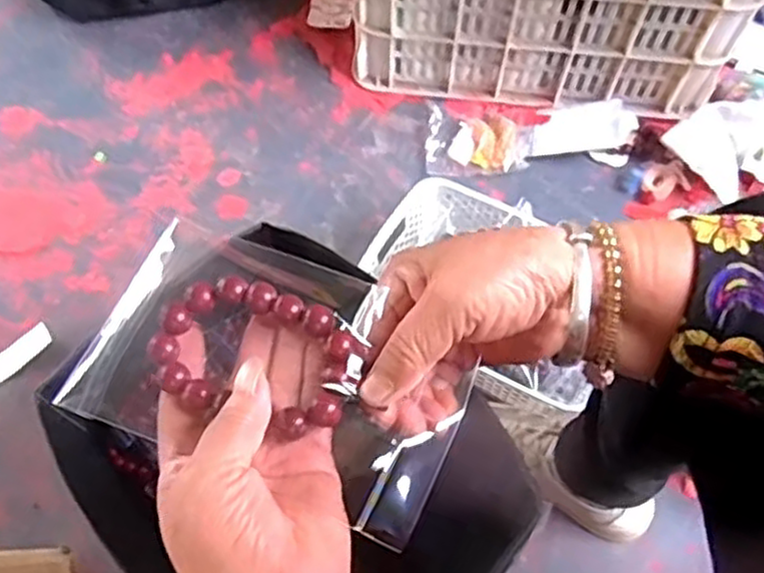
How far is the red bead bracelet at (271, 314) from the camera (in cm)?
32.5
